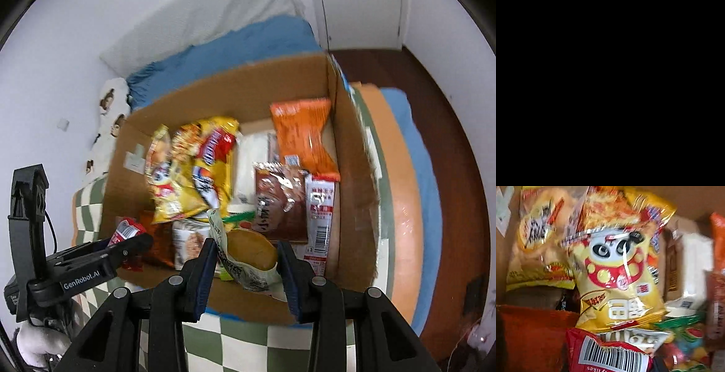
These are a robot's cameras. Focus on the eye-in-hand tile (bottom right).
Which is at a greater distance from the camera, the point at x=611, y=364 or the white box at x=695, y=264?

white box at x=695, y=264

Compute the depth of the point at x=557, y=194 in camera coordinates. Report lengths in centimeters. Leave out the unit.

17.0

